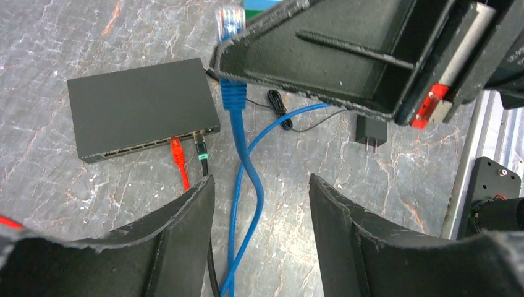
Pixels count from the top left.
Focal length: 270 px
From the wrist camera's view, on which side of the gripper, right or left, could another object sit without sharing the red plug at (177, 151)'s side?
Right

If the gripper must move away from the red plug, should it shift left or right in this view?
Right

